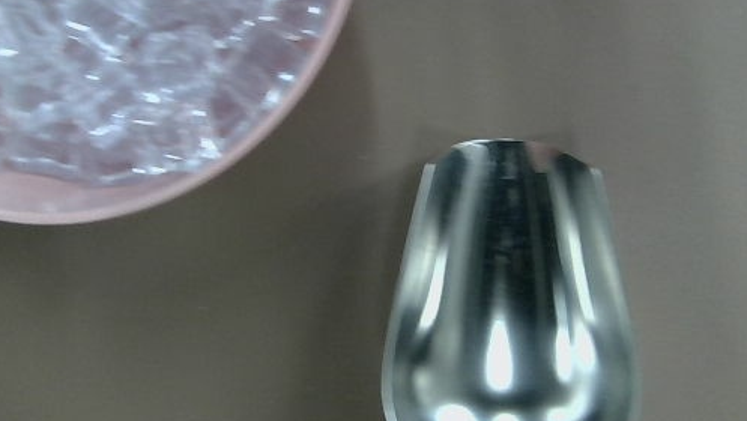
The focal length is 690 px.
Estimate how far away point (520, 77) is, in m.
0.31
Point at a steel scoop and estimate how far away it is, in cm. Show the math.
Pixel: (510, 378)
Edge pixels: (388, 336), (632, 336)
Span in the image = 632 − 388 = 244 px
Actual span ≈ 9.7 cm
Depth = focal length × actual span / span in the image = 690 × 9.7 / 244 = 27.4 cm
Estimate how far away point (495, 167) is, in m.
0.29
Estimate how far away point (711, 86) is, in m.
0.30
